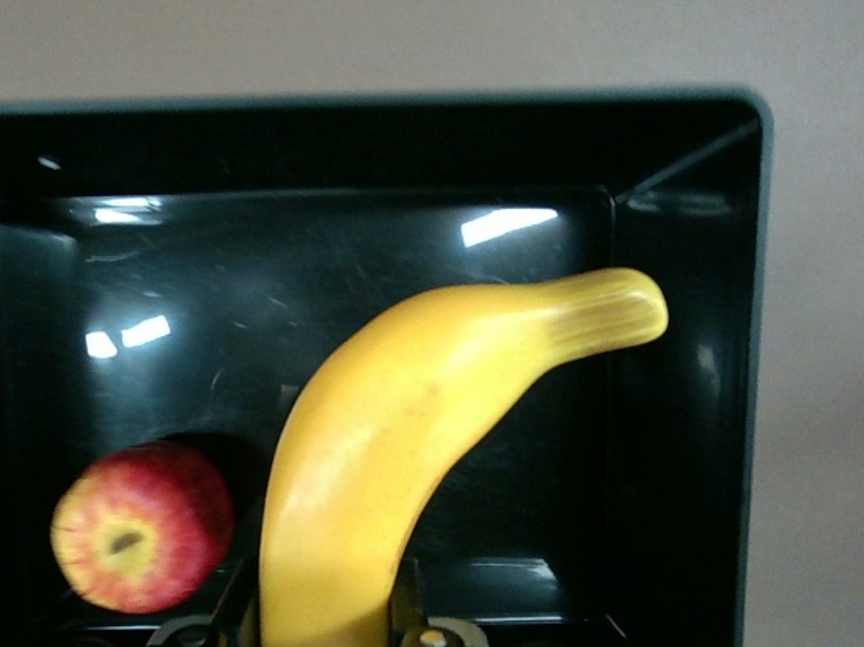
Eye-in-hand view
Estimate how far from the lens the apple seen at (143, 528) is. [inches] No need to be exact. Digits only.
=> 9
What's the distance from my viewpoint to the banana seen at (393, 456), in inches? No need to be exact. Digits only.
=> 5
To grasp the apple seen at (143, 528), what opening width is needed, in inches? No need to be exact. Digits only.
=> 3
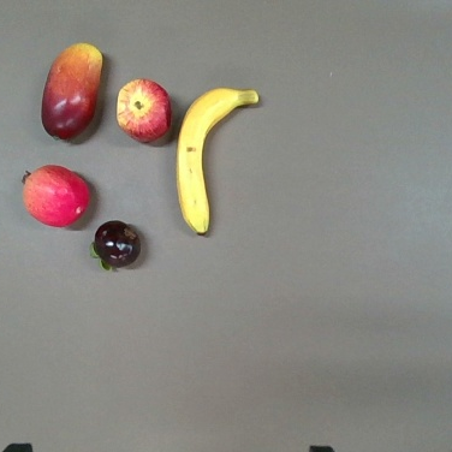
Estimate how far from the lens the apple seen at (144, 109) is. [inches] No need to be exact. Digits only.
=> 22
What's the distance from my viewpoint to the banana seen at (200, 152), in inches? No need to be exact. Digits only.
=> 23
